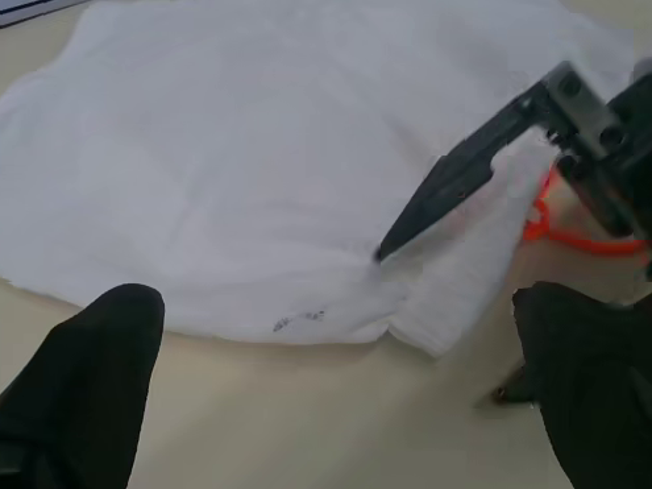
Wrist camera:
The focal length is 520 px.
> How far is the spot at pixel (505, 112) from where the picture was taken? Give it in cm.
19.6
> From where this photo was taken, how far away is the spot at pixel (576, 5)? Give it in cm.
41.2
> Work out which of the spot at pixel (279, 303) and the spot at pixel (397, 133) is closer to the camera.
spot at pixel (279, 303)
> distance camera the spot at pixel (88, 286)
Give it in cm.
24.6
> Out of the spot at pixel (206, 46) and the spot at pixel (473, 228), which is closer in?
spot at pixel (473, 228)
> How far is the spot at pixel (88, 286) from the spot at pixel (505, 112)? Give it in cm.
20.1
